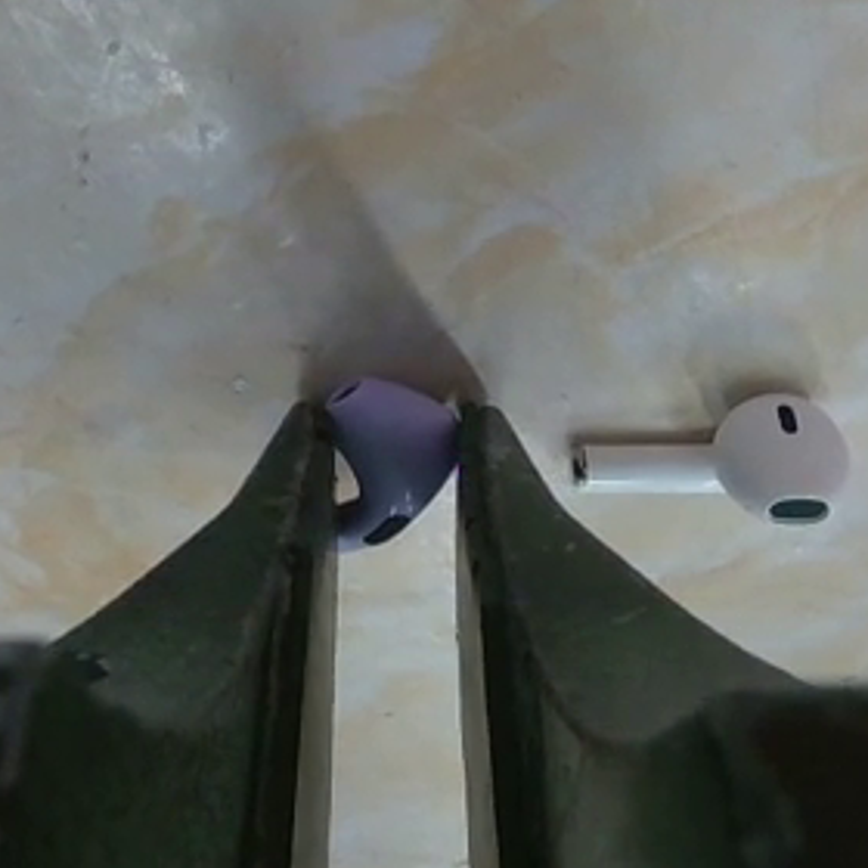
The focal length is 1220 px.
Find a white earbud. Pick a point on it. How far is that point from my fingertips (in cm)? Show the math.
Where the fingertips would meet: at (404, 440), depth ≈ 14.9 cm
White earbud: at (776, 454), depth ≈ 13.9 cm
Forward = object depth - fingertip depth = 13.9 - 14.9 = -1.0 cm
Right of the fingertips ≈ 4.3 cm
Down from the fingertips ≈ 0.0 cm
Straight-line distance = sqrt(forward^2 + right^2 + down^2) = sqrt((-1.0)^2 + 4.3^2 + 0.0^2) = 4.4 cm
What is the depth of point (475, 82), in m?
0.117
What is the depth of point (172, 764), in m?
0.045
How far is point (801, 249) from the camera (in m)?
0.131
